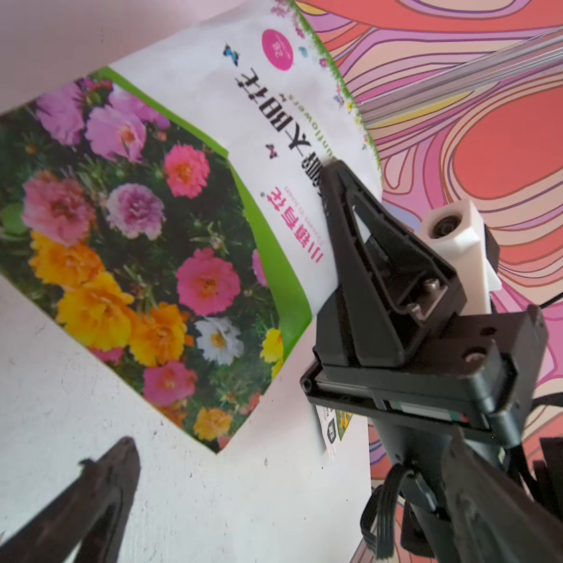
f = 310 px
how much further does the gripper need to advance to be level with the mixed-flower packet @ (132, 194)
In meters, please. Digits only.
0.027
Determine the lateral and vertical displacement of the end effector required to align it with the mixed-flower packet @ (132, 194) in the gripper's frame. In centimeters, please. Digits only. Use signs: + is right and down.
[-4.3, -6.7]
